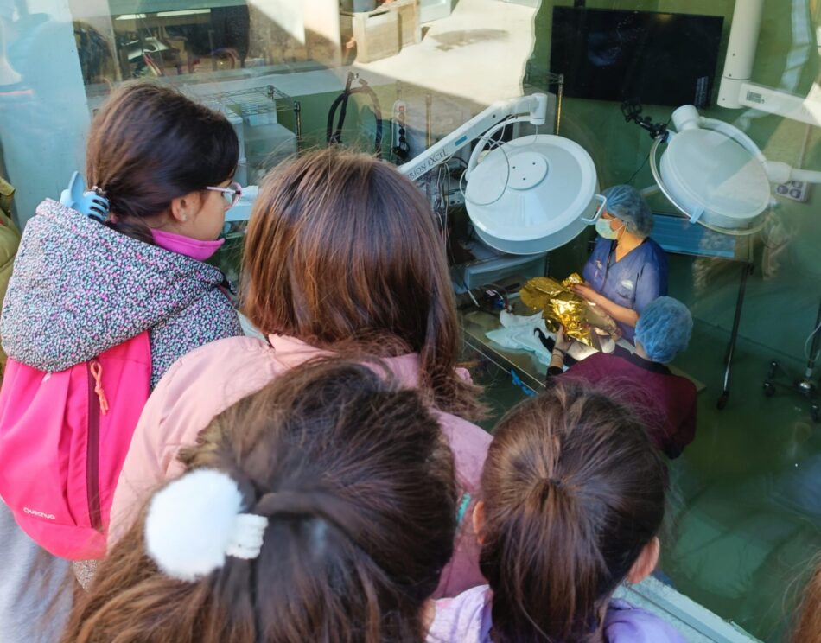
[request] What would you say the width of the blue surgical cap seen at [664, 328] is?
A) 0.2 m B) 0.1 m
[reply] A) 0.2 m
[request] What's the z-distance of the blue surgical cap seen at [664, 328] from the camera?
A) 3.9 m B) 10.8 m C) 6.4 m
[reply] A) 3.9 m
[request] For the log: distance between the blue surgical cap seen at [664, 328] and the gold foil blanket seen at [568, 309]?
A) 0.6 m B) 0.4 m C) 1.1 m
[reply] A) 0.6 m
